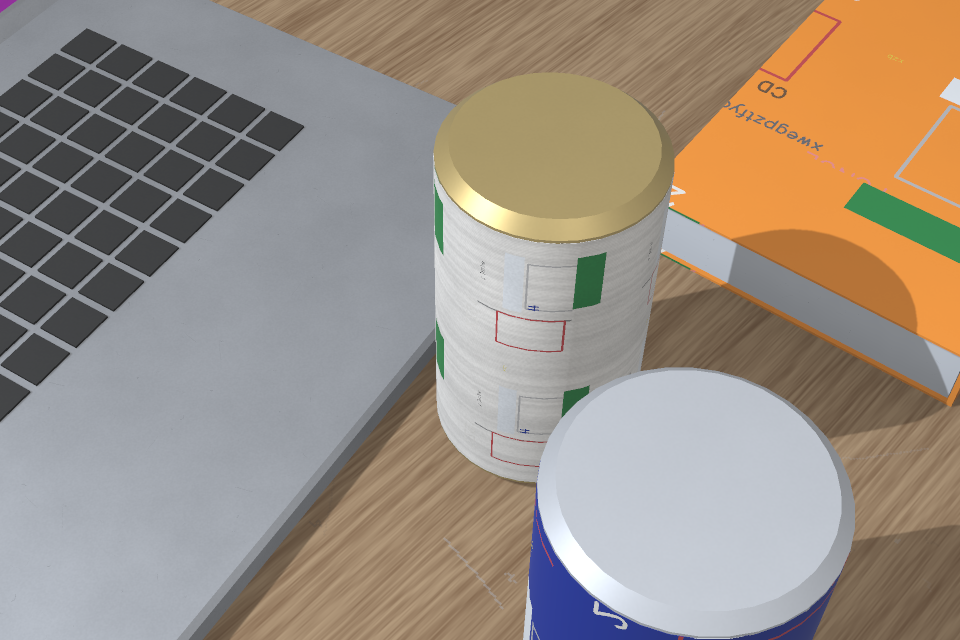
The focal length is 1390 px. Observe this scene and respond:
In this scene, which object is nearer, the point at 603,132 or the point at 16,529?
the point at 603,132

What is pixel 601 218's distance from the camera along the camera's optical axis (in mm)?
359

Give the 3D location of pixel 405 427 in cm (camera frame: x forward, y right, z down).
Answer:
(46.4, -2.5, 3.6)

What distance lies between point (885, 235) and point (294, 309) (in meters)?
0.21

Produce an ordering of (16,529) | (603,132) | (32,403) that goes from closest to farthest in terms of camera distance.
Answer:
(603,132)
(16,529)
(32,403)

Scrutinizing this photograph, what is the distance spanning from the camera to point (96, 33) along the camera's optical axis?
573mm

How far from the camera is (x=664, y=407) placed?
33.4 cm

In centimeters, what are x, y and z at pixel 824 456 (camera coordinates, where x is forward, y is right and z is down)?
(32.6, 8.1, 3.2)

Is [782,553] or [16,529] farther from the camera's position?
[16,529]

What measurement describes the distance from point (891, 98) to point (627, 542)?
0.958 feet

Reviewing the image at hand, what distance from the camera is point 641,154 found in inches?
14.71

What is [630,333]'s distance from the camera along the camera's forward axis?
0.40 metres

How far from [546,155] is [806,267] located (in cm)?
14.5

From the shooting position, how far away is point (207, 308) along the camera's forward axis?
0.48 meters

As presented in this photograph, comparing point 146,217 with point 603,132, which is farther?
point 146,217

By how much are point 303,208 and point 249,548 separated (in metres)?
0.14

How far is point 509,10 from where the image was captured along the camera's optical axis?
1.994ft

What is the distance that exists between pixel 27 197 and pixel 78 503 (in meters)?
0.14

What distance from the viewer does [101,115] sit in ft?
1.78

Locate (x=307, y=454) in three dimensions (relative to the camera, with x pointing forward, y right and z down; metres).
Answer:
(0.442, -0.055, 0.043)

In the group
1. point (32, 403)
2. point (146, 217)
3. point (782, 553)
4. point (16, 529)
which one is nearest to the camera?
point (782, 553)

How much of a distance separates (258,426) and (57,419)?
0.07 metres

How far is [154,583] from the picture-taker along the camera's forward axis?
0.41 m
